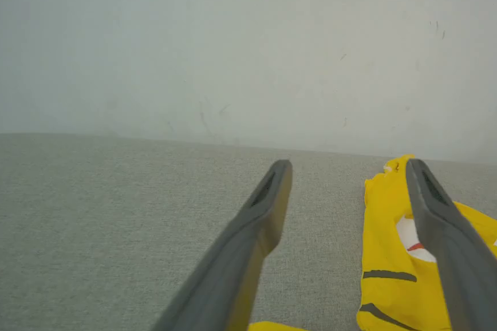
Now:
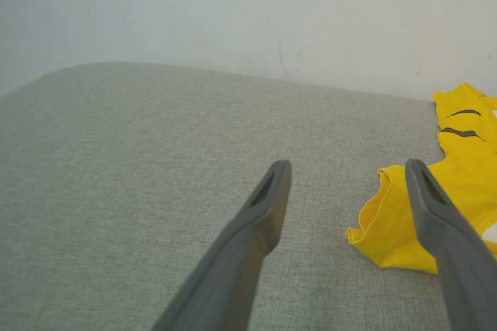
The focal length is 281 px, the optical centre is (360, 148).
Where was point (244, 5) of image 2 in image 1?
[158, 68]
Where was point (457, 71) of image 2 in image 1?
[380, 122]
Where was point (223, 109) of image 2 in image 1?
[120, 189]
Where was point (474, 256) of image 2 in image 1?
on the gripper
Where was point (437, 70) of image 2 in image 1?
[361, 122]
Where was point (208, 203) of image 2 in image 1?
[87, 312]
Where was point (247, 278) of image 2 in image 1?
on the gripper
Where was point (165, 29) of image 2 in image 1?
[68, 93]
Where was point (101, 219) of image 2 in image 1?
out of view
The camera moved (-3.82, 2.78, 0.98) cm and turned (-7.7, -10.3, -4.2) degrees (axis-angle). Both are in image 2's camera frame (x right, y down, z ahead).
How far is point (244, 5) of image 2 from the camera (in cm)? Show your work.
Same point in image 1: (158, 68)
Lens distortion: too large to triangulate
Estimated depth ≈ 46.6 cm
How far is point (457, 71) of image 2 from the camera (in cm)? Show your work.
Same point in image 1: (380, 122)
Lens distortion: small
Without the rotation = (380, 122) rotated by (7.7, 10.3, 4.2) degrees = (436, 85)
Parallax in x = 436 - 457 = -21 px
Pixels from centre = 436 - 360 = 76 px
Depth = (focal length · move right - pixels from centre · move ahead) / parallax = (281 · (-3.82) - 76 · 0.98) / (-21) = (-1073.42 - 74.48) / (-21) = -1147.9 / (-21) = 54.7 cm
